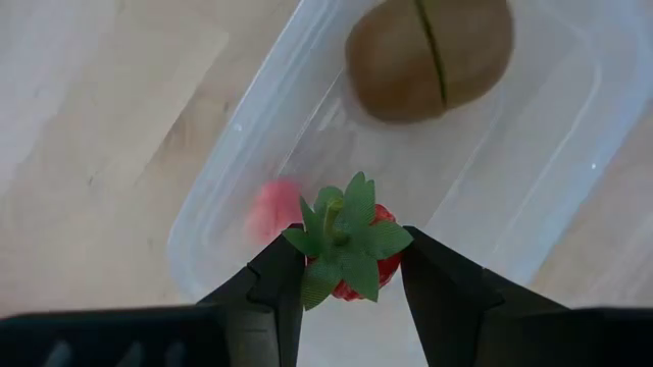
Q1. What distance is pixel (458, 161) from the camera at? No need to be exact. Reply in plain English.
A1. Roughly 17 centimeters from the viewpoint.

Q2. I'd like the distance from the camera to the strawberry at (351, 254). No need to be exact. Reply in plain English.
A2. Roughly 9 centimeters.

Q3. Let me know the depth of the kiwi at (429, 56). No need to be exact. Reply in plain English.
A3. Maybe 12 centimeters.

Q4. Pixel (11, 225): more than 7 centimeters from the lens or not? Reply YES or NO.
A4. YES

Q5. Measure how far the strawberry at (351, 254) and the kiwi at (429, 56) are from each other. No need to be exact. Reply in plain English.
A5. About 8 centimeters.

